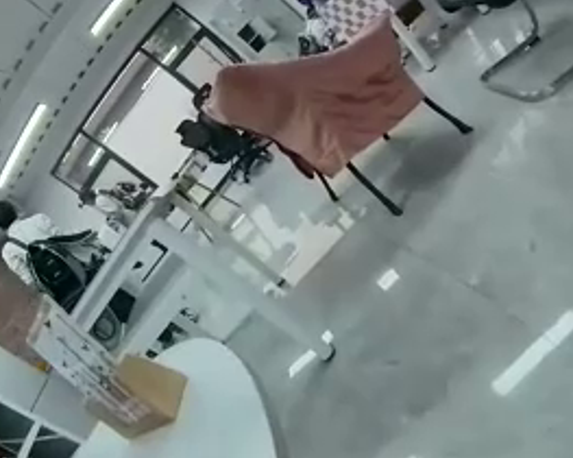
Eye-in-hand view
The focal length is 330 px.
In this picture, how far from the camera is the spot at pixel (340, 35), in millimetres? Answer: 2103 mm
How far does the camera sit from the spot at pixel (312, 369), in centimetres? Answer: 93.4 cm
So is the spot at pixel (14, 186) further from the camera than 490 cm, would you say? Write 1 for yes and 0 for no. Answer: 0
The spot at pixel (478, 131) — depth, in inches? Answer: 44.8 in
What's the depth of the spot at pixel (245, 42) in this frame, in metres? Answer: 3.904 m
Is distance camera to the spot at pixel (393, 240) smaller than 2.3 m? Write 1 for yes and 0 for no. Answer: 1
